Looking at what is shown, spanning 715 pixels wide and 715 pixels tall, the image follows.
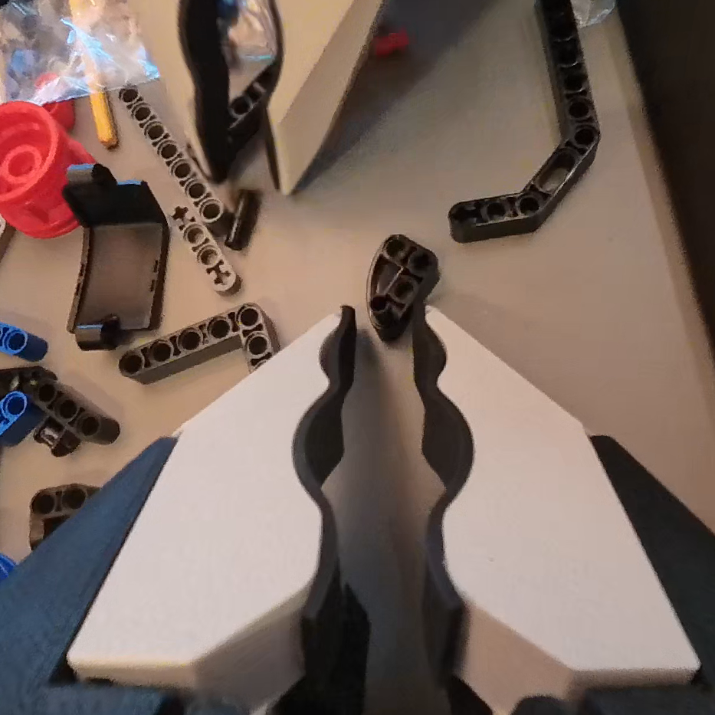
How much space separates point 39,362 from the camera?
0.568 ft

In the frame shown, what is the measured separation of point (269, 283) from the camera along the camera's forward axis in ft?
0.545

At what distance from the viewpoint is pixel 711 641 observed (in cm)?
6.3

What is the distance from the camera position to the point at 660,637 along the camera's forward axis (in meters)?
0.063

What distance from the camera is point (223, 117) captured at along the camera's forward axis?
15.9cm

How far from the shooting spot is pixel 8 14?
0.190 m

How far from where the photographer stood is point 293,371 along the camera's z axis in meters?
0.110
